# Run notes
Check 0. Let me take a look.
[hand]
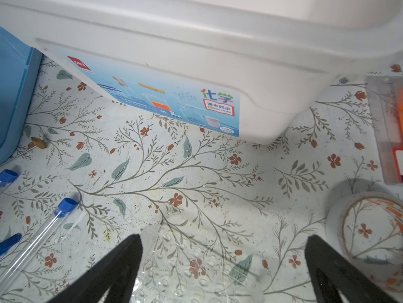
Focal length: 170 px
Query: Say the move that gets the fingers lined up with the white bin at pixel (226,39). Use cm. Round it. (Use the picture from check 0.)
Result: Roughly 0 cm to the right and 9 cm up.
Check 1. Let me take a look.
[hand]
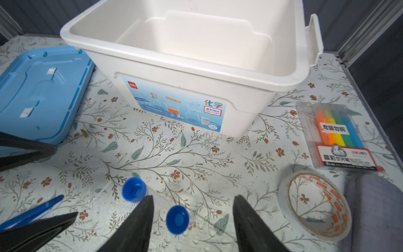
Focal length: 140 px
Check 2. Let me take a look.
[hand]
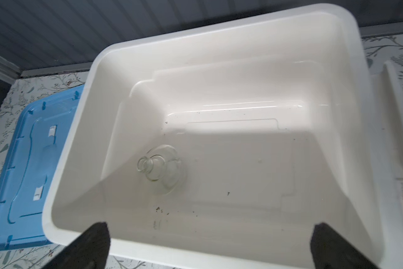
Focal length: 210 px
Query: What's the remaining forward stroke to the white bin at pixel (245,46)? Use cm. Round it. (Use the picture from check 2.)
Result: I'd say 22 cm.
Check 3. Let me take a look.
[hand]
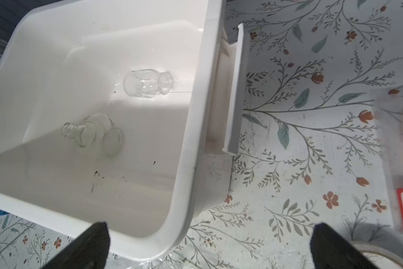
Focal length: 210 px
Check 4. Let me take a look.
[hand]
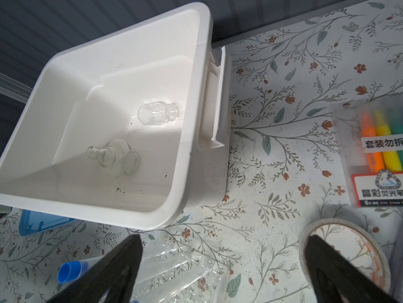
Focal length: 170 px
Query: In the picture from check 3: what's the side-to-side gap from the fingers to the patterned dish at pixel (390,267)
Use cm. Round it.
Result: Approximately 18 cm to the right.
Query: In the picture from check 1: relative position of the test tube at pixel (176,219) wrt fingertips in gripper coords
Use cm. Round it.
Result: About 1 cm to the left, 1 cm down and 0 cm back.
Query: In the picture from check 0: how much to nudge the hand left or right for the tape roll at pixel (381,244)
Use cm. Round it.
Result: I'd say 18 cm to the right.
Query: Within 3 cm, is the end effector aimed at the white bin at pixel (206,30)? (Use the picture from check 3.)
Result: No.
